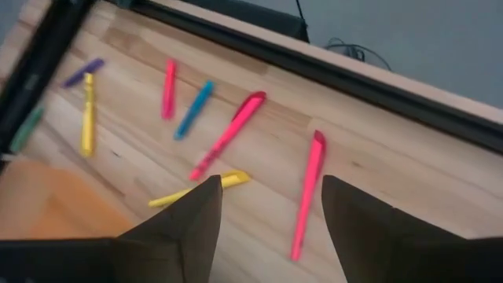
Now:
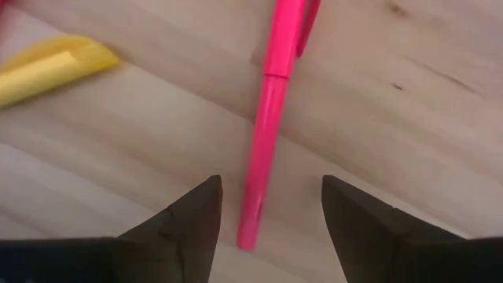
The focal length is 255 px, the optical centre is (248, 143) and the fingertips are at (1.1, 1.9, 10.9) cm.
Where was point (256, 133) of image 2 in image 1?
[301, 208]
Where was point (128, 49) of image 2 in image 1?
[253, 174]
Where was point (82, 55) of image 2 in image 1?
[239, 176]
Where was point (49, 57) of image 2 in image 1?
[229, 176]
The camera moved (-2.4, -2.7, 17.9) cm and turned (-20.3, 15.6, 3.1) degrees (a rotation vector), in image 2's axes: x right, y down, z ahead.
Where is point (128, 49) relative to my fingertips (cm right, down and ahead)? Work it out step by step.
Match in image 1: (253, 174)
Lens distortion: small
With the camera's turn undone = (253, 174) rotated by (20.3, -15.6, -3.1) degrees = (180, 83)
Disparity in x = 180 - 128 = 52 px
Pixels from centre = 180 - 248 = -68 px
Depth = (focal length * move right - pixels from centre * move ahead) / disparity = (255 * (-2.4) - (-68) * 17.9) / 52 = (-612 - (-1217.2)) / 52 = 605.2 / 52 = 11.6 cm
Right of the camera = (x - centre x) * depth / focal length = (128 - 248) * 11.6 / 255 = -5.5 cm
Down from the camera = (y - centre y) * depth / focal length = (49 - 143) * 11.6 / 255 = -4.3 cm
From the fingertips = (right, down, depth) - fingertips = (-5.5, -4.3, 11.6) - (1.1, 1.9, 10.9) = (-6.6, -6.2, 0.7) cm
Between the fingers? no
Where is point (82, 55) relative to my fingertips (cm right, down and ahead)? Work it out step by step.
Match in image 1: (239, 176)
Lens distortion: small
With the camera's turn undone = (239, 176) rotated by (20.3, -15.6, -3.1) degrees = (165, 86)
Disparity in x = 165 - 82 = 83 px
Pixels from centre = 165 - 248 = -83 px
Depth = (focal length * move right - pixels from centre * move ahead) / disparity = (255 * (-2.4) - (-83) * 17.9) / 83 = (-612 - (-1485.7)) / 83 = 873.7 / 83 = 10.5 cm
Right of the camera = (x - centre x) * depth / focal length = (82 - 248) * 10.5 / 255 = -6.8 cm
Down from the camera = (y - centre y) * depth / focal length = (55 - 143) * 10.5 / 255 = -3.6 cm
From the fingertips = (right, down, depth) - fingertips = (-6.8, -3.6, 10.5) - (1.1, 1.9, 10.9) = (-7.9, -5.5, -0.4) cm
Between the fingers? no
